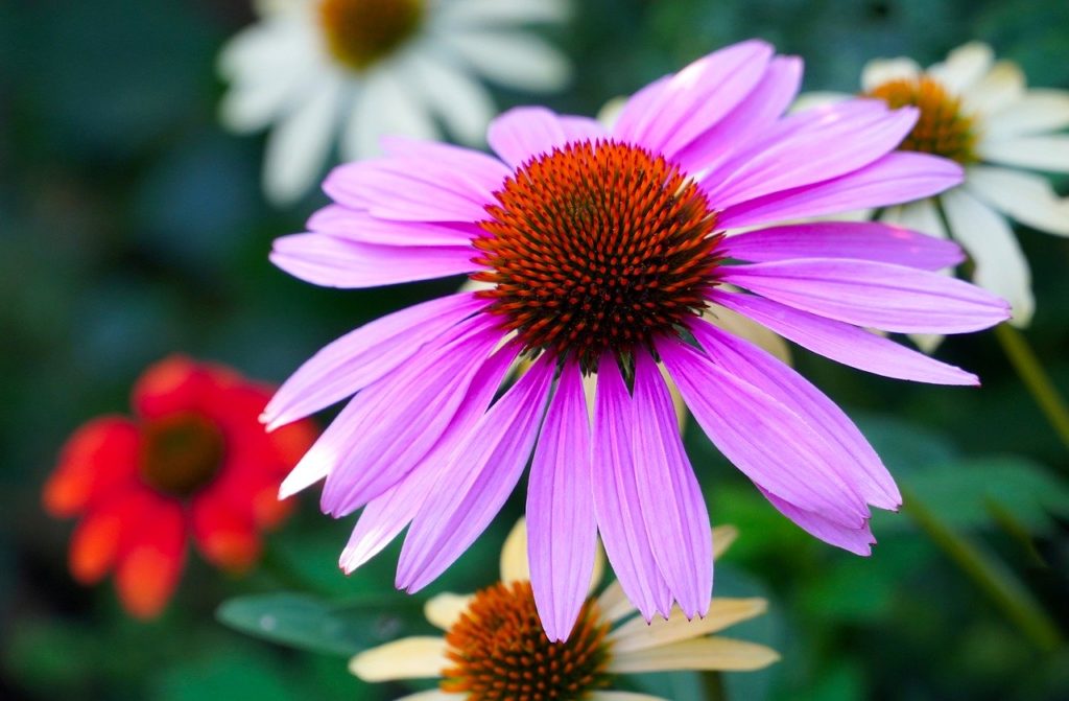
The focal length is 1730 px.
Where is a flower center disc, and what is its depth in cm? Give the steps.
Pixel: (595, 250)
Opposite edges: (474, 277), (715, 222)
Size in the image = √((715 - 474)² + (277 - 222)²) = 247 px
Physical size ≈ 3.7 cm
Depth = focal length · physical size / size in the image = 1730 · 3.7 / 247 = 25.9 cm
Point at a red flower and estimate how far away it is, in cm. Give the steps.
Pixel: (174, 480)
Opposite edges: (72, 567), (270, 394)
Size in the image = √((270 - 72)² + (567 - 394)²) = 263 px
Physical size ≈ 6.4 cm
Depth = focal length · physical size / size in the image = 1730 · 6.4 / 263 = 42.1 cm
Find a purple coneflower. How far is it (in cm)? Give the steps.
Pixel: (617, 319)
Opposite edges: (269, 421), (959, 180)
Size in the image = √((959 - 269)² + (421 - 180)²) = 731 px
Physical size ≈ 10.6 cm
Depth = focal length · physical size / size in the image = 1730 · 10.6 / 731 = 25.1 cm
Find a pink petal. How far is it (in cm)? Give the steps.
Pixel: (874, 295)
Opposite edges: (719, 271), (1008, 313)
Size in the image = √((1008 - 719)² + (313 - 271)²) = 292 px
Physical size ≈ 4.0 cm
Depth = focal length · physical size / size in the image = 1730 · 4.0 / 292 = 23.7 cm
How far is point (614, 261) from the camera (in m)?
0.255
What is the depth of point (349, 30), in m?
0.527
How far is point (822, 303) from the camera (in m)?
0.239
